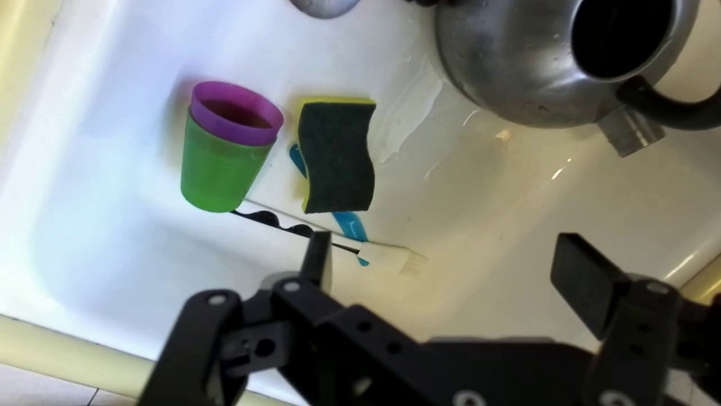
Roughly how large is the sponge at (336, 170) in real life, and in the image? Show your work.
Actual span ≈ 11.9 cm
Endpoints: (336, 98), (336, 211)
Span in the image = 211 - 98 = 113 px
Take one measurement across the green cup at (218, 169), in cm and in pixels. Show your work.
Actual span ≈ 6.1 cm
Endpoints: (183, 156), (252, 182)
Span in the image = sqrt((252 - 183)^2 + (182 - 156)^2) = 74 px
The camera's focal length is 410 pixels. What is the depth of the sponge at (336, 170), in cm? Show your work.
Depth = focal length * actual span / span in the image = 410 * 11.9 / 113 = 43.2 cm
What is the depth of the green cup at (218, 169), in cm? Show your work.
Depth = focal length * actual span / span in the image = 410 * 6.1 / 74 = 33.8 cm
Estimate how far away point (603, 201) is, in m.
0.49
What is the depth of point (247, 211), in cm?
43.8
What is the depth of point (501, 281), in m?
0.53
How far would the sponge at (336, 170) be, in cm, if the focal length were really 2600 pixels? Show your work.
Depth = focal length * actual span / span in the image = 2600 * 11.9 / 113 = 273.8 cm
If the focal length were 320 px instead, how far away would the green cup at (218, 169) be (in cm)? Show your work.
Depth = focal length * actual span / span in the image = 320 * 6.1 / 74 = 26.4 cm
